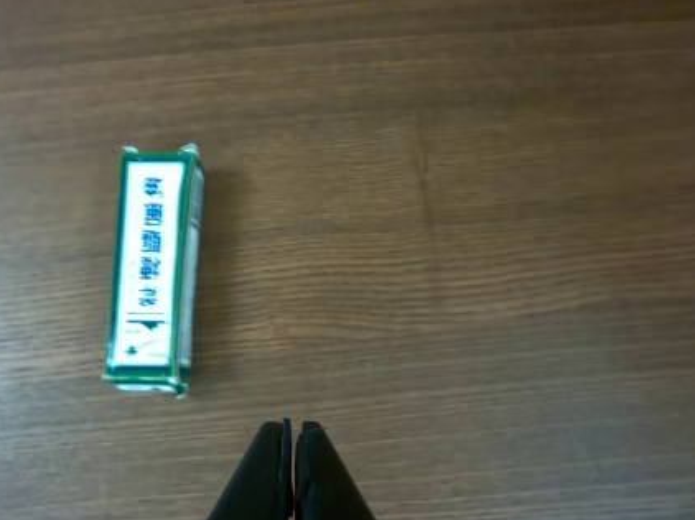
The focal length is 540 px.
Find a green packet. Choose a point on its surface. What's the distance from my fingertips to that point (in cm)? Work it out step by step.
Where the fingertips would meet: at (290, 446), depth: about 9.5 cm
Green packet: at (162, 175), depth: about 21.9 cm
Forward = object depth - fingertip depth = 21.9 - 9.5 = 12.4 cm
Right of the fingertips: about -5.3 cm
Down from the fingertips: about -6.6 cm
Total distance = sqrt(forward^2 + right^2 + down^2) = sqrt(12.4^2 + (-5.3)^2 + (-6.6)^2) = 15.0 cm
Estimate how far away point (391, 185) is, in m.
0.25
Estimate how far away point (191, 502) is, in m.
0.21
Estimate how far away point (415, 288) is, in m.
0.24
